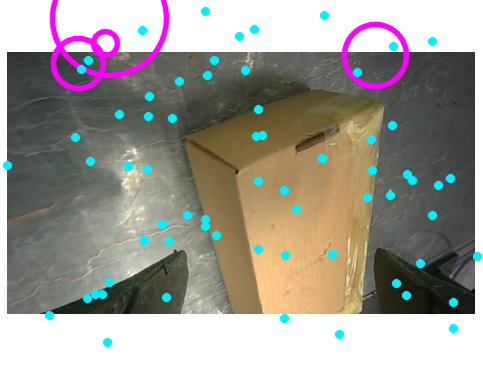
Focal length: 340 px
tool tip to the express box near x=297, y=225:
3.3 cm.
